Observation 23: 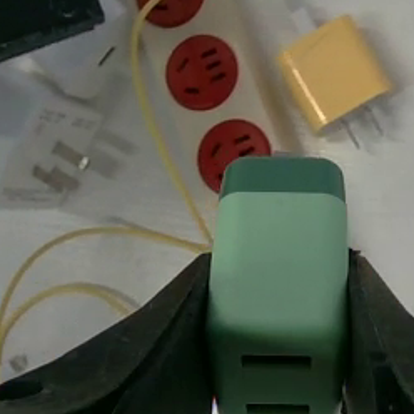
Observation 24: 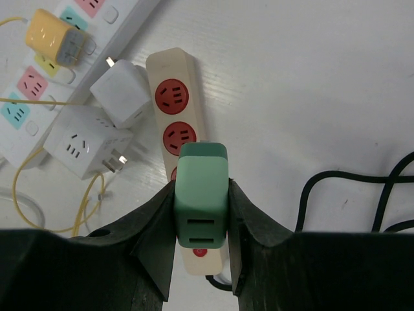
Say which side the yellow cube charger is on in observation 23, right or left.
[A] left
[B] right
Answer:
[B]
